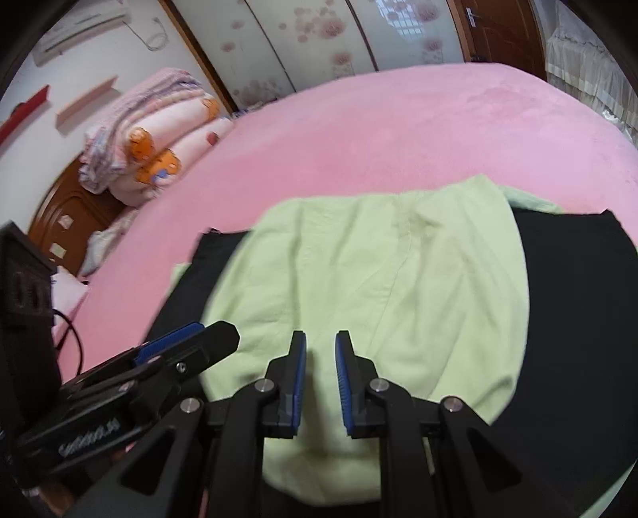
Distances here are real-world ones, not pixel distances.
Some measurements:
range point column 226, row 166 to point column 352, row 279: 24 inches
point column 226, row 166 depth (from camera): 25 inches
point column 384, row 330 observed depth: 6 inches
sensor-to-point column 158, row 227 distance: 22 inches
